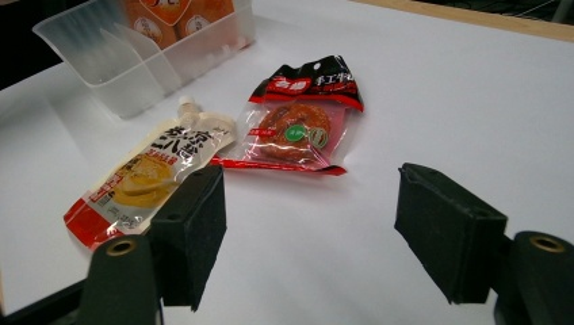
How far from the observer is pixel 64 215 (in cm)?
25.1

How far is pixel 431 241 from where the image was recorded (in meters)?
0.081

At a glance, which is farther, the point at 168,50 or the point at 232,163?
the point at 168,50

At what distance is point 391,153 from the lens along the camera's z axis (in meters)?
0.235

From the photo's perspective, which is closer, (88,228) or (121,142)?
(88,228)

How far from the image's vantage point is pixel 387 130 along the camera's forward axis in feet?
0.826

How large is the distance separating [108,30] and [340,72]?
32.0 centimetres

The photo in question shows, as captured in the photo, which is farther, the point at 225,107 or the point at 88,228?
the point at 225,107

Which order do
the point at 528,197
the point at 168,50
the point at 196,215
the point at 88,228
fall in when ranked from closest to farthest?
the point at 196,215 < the point at 528,197 < the point at 88,228 < the point at 168,50

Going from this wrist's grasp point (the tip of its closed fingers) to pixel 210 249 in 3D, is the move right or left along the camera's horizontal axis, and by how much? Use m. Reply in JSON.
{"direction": "left", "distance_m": 0.030}

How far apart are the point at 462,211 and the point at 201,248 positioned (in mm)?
64

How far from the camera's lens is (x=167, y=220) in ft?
0.219

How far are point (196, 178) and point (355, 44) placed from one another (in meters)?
0.326

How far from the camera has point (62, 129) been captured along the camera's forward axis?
0.355 meters

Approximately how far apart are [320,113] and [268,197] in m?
0.085

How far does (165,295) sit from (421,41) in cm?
36.5

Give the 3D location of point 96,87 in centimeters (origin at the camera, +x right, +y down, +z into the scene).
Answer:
(-19.5, -7.7, 30.1)

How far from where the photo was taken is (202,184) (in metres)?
0.086

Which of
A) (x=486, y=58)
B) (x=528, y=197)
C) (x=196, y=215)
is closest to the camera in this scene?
(x=196, y=215)

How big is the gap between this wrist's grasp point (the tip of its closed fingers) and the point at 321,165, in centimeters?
11.2

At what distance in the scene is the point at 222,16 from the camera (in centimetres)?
38.1

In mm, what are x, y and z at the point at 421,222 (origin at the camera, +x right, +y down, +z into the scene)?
(39, 18, 86)

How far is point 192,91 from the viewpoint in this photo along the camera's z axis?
1.166 feet

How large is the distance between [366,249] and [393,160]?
7.8 centimetres

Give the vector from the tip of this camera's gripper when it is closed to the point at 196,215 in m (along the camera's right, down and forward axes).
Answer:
(-0.031, 0.007, -0.041)

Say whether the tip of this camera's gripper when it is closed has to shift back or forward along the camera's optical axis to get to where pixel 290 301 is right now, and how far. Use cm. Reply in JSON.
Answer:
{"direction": "forward", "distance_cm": 6.3}

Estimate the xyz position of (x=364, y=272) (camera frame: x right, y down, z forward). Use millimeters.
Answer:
(47, 67, 178)
